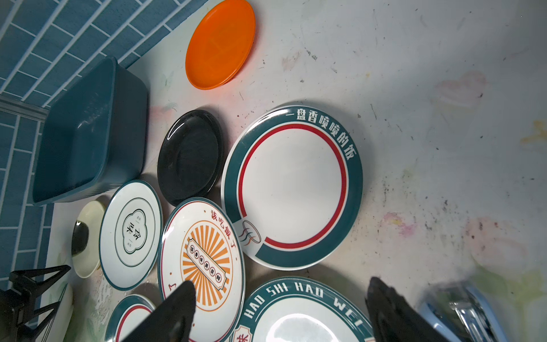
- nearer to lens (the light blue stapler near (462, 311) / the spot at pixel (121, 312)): light blue stapler near (462, 311)
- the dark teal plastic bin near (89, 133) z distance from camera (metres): 0.529
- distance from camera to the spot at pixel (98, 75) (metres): 0.423
